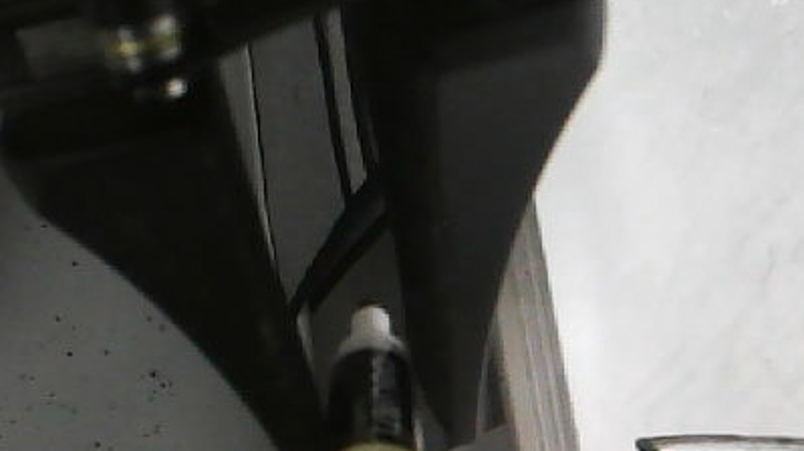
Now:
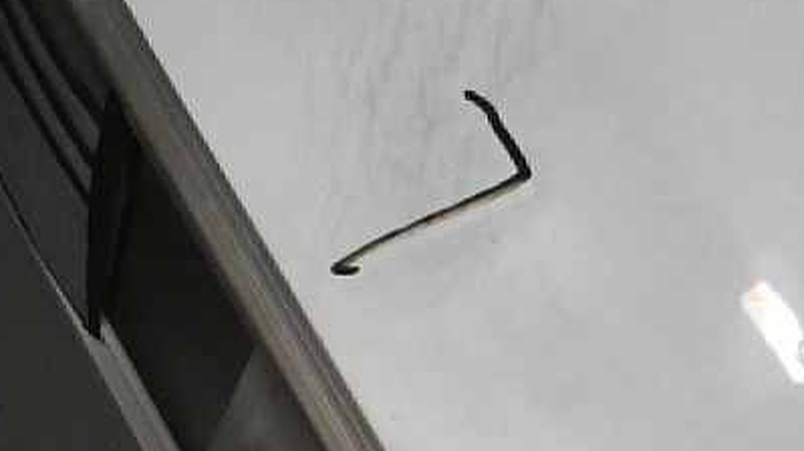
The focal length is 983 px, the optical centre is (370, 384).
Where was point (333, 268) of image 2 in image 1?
[638, 443]
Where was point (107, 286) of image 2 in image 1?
[325, 280]
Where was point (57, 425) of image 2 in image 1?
[207, 362]
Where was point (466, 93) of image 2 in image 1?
out of view
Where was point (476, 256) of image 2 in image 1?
out of view
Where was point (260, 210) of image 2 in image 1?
[576, 340]
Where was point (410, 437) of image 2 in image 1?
out of view
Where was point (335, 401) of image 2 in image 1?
out of view
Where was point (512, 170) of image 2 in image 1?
out of view
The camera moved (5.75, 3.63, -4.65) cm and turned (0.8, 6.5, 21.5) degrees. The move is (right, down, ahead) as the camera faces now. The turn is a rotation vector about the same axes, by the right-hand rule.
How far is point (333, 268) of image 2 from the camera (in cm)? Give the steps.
Same point in image 1: (638, 443)
Lens distortion: small
Without the rotation = (638, 443) rotated by (-0.8, -6.5, -21.5) degrees = (529, 375)
Disparity in x = 529 - 333 = 196 px
Pixels from centre = 529 - 370 = 159 px
Depth = (focal length × move right - pixels from centre × move ahead) / disparity = (983 × 5.75 - 159 × (-4.65)) / 196 = (5652.25 - (-739.35)) / 196 = 6391.6 / 196 = 32.6 cm
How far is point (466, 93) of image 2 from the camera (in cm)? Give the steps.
Same point in image 1: out of view, so can't triangulate
Depth ≈ 30.4 cm
